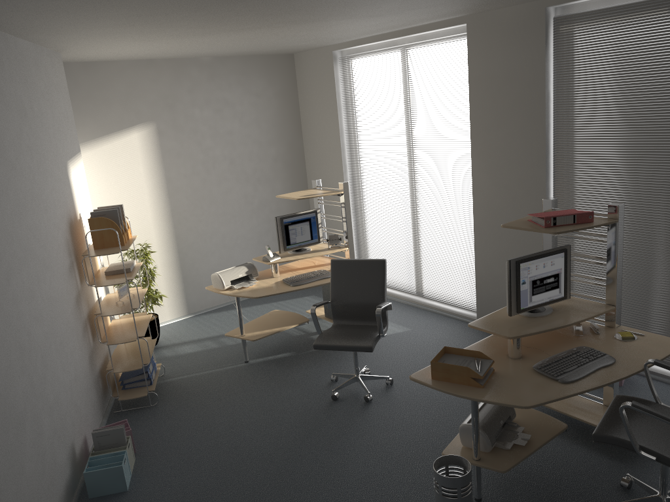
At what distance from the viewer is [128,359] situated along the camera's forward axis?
196 inches

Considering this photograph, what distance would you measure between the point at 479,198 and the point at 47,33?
3852 millimetres

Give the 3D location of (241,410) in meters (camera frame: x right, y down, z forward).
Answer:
(-0.76, 1.30, 4.74)

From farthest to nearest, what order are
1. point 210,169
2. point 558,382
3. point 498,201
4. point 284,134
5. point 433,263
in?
1. point 284,134
2. point 210,169
3. point 433,263
4. point 498,201
5. point 558,382

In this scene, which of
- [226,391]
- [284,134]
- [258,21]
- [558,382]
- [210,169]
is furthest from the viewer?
[284,134]

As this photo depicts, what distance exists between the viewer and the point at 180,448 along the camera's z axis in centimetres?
428

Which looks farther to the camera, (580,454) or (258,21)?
(258,21)

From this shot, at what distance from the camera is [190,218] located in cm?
688

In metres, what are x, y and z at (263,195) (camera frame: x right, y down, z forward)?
(-0.92, -0.72, 7.44)

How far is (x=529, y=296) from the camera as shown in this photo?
147 inches

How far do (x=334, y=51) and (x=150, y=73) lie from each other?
2107 millimetres

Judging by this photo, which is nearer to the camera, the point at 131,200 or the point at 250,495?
the point at 250,495

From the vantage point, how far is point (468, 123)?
5720mm

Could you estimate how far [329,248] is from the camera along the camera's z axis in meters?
5.98

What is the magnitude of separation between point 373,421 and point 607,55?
330 cm

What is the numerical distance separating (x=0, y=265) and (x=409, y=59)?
4.34 meters

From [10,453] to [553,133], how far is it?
449 cm

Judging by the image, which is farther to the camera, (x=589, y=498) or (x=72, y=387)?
(x=72, y=387)

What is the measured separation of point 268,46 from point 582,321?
170 inches

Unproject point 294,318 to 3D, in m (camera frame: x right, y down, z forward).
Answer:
(-0.41, 0.68, 5.86)

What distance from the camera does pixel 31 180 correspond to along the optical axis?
12.7 feet

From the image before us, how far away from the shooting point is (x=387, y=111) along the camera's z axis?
6579 millimetres

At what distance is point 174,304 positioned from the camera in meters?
6.91
